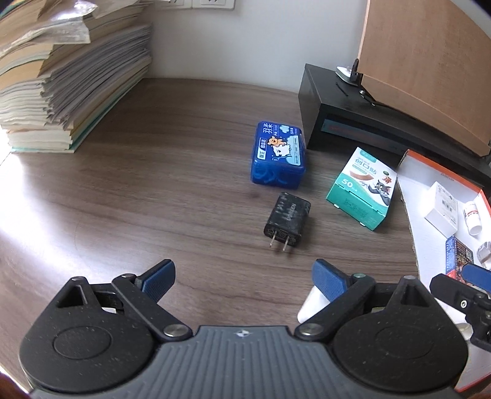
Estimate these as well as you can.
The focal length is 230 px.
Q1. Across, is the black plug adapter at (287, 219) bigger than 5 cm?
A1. no

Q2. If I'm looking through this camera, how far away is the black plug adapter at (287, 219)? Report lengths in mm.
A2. about 208 mm

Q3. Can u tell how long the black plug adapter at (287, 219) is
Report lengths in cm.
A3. about 4.8 cm

